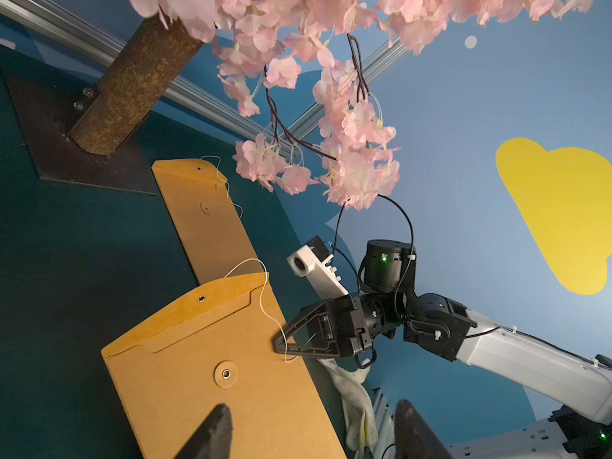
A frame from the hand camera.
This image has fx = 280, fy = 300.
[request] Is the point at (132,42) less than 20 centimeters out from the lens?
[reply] Nope.
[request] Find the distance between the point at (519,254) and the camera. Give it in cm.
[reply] 62.3 centimeters.
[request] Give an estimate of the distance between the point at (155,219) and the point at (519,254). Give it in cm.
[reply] 73.6 centimeters.
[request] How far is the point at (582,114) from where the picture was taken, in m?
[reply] 0.581 meters.
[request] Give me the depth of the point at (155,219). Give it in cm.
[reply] 41.1 centimeters.
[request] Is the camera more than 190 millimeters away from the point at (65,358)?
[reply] Yep.
